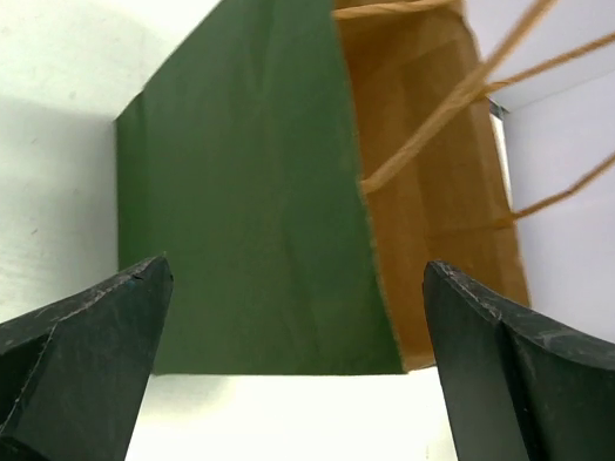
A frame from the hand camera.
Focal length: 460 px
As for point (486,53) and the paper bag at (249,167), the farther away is point (486,53).
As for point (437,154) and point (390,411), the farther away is point (390,411).
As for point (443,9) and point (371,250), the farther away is point (443,9).
